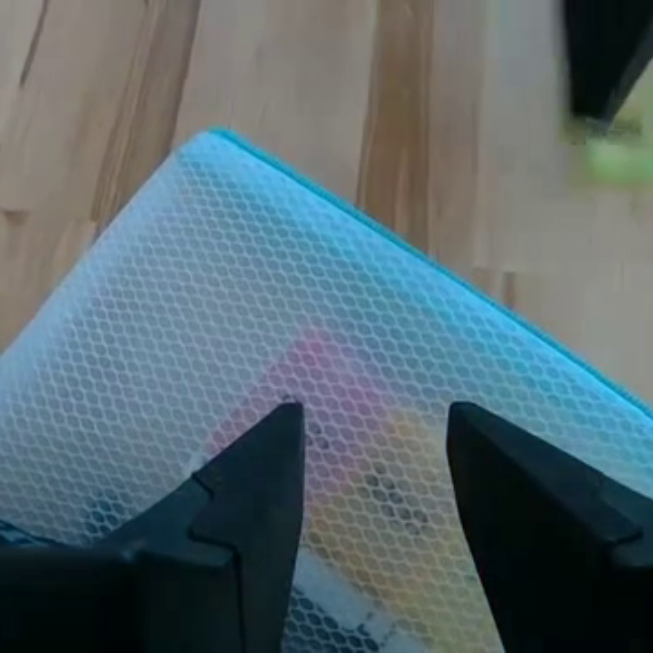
gripper to the yellow-green blob at (617, 149): go left or go right? Answer: Right
how far ahead of the gripper tips is the yellow-green blob at (617, 149) along its axis
Use centimetres. Answer: Approx. 14.1 cm
From the camera's perspective on the wrist, up or down to point at the yellow-green blob at (617, 149)? Answer: Up
